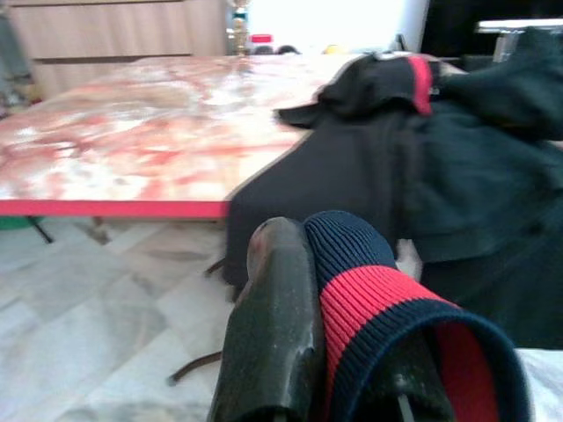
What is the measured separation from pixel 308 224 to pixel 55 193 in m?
0.367

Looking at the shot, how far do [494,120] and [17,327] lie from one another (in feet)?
4.396

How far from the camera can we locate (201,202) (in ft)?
1.150

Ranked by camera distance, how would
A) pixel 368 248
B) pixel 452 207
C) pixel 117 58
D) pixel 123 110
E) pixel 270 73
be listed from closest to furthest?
pixel 368 248
pixel 452 207
pixel 123 110
pixel 270 73
pixel 117 58

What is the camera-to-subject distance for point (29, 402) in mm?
897

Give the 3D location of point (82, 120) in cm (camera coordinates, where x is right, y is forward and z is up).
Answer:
(-32.7, 57.2, 14.5)

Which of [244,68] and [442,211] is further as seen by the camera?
[244,68]

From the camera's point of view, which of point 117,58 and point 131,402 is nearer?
point 131,402

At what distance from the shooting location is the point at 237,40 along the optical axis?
149.8 centimetres

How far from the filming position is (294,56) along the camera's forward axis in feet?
3.327

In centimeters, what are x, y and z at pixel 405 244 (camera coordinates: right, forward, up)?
(11.2, 32.9, -3.3)

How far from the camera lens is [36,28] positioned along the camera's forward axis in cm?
109.2

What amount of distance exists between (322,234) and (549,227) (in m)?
0.325

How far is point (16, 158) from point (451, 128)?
1.703ft

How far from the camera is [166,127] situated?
529 mm

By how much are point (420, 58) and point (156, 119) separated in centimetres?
39.4

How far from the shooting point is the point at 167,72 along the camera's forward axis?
2.872ft

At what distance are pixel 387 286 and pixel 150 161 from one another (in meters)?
0.411

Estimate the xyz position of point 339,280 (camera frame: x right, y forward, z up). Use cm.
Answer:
(1.0, 6.5, -1.3)

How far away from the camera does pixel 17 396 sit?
35.85 inches

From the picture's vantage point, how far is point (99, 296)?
118.3 centimetres

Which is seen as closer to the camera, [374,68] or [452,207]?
[452,207]

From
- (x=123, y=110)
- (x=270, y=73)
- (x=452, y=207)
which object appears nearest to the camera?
(x=452, y=207)
